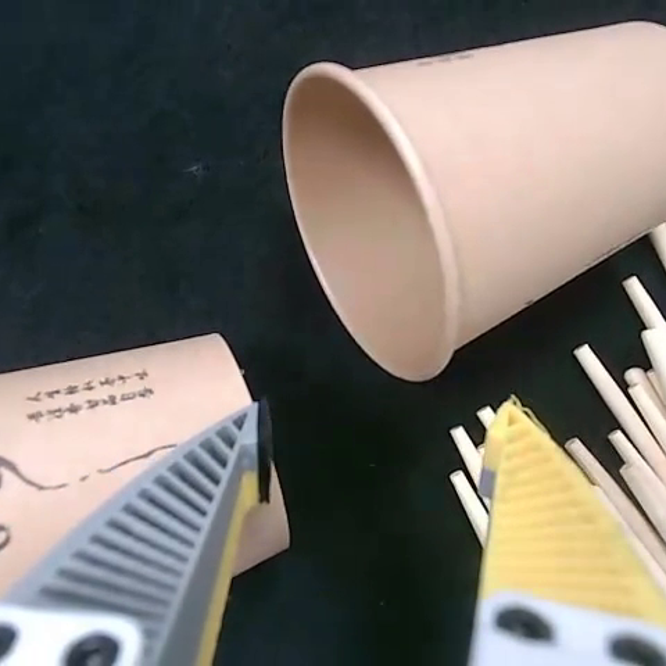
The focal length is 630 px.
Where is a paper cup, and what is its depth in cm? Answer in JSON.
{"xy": [459, 181], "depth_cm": 11.1}
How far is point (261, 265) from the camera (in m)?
0.18
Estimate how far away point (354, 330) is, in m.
0.17
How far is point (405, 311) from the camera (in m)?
0.16
